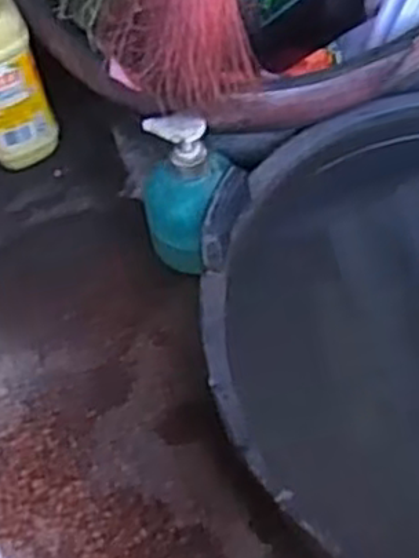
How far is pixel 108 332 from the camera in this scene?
797 millimetres

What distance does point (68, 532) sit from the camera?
706mm

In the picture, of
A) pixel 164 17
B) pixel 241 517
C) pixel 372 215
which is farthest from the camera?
pixel 372 215

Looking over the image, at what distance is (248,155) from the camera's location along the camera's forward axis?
30.69 inches

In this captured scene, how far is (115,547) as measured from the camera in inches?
27.46

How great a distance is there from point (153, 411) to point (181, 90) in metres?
0.272

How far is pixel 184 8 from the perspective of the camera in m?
0.623

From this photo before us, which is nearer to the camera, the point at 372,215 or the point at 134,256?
the point at 134,256

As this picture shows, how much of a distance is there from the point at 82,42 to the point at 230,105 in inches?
5.38

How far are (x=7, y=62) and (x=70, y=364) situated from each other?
268mm

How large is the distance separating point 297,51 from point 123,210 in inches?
9.26

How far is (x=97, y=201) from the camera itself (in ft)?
2.899

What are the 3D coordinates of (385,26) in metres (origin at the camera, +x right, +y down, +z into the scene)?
(0.157, -0.226, 0.770)

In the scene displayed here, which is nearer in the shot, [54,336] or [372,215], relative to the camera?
[54,336]

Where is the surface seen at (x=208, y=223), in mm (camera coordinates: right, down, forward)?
(0, -42, 666)

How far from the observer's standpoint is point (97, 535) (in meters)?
0.703

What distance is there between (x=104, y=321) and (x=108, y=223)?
0.111 meters

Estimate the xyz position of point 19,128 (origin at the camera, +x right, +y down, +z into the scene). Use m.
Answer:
(-0.176, -0.142, 0.841)

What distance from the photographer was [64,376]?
0.776 metres

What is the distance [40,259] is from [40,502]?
0.762 ft

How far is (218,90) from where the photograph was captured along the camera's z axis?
64.6cm

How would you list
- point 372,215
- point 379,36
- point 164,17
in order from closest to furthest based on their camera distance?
point 164,17, point 379,36, point 372,215
